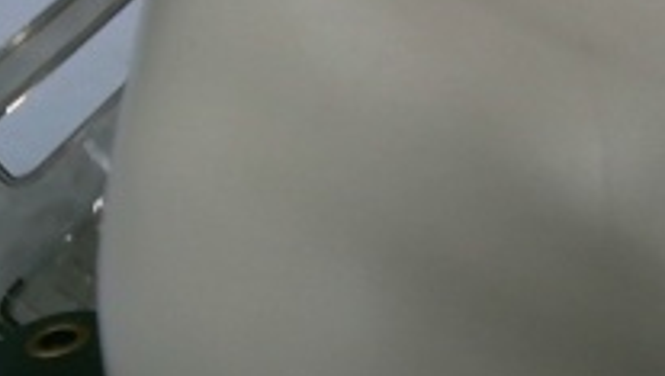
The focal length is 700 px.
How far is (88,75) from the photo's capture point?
0.952 ft

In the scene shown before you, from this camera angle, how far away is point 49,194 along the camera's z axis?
23.5cm

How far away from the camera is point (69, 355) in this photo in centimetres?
7.2

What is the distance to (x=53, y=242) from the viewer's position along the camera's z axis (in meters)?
0.240

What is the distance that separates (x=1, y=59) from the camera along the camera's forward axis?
7.74 inches

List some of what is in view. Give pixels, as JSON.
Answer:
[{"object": "cream bottle", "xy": [567, 245]}]

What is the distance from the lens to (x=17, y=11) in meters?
0.319

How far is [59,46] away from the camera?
0.212 metres
